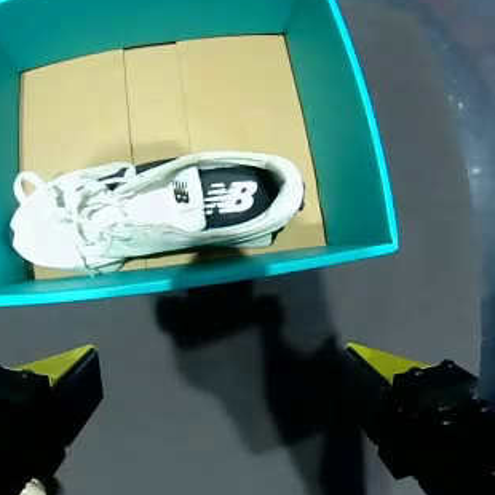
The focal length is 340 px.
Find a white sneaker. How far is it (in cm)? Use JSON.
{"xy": [98, 217], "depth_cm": 27.7}
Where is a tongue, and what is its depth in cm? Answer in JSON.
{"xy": [173, 205], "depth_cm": 27.1}
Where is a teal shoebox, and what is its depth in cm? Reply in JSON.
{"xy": [123, 7], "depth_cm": 29.8}
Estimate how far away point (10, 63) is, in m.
0.32
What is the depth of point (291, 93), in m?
0.39
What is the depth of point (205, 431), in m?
0.36
